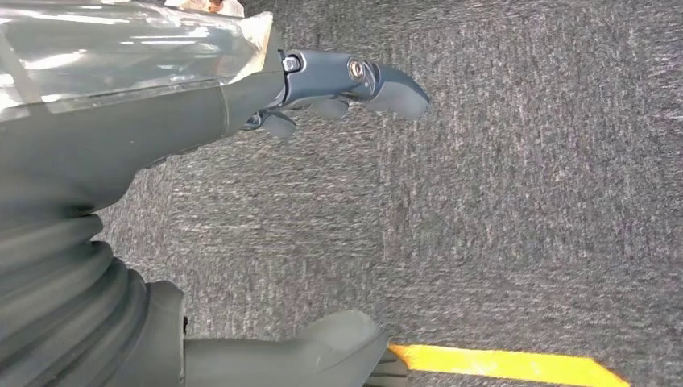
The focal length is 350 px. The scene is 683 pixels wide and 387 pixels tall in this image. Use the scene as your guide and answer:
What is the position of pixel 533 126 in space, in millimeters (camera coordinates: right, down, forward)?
(375, -139, 679)

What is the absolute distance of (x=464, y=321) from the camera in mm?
638

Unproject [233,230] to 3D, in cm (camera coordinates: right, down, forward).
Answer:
(-24.0, 7.5, 75.7)

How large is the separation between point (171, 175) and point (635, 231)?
37.58 inches

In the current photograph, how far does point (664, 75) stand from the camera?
2.127ft

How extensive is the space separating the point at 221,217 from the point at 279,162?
0.581ft

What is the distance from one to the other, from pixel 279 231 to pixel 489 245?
1.380 ft

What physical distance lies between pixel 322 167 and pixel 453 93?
0.315 m

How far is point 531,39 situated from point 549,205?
0.348 m

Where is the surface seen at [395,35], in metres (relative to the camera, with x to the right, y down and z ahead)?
(0.117, -0.357, 0.768)

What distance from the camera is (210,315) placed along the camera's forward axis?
735 millimetres

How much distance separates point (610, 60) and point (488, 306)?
0.538 m

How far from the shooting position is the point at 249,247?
744 millimetres

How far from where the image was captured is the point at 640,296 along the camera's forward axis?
0.592m

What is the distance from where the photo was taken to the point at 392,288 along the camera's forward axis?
0.674m

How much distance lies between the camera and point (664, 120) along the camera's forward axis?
636 millimetres

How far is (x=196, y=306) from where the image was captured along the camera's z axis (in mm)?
745

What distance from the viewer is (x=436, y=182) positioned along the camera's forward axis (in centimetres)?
69.3
